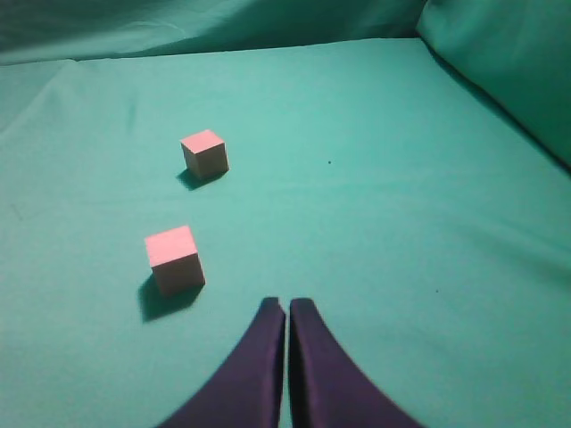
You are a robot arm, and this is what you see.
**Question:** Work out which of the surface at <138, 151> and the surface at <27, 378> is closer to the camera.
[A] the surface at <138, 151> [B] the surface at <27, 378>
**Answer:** [B]

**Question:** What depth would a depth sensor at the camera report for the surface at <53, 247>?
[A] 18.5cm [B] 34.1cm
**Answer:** [B]

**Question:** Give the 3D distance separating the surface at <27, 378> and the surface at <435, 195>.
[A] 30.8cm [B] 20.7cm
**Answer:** [A]

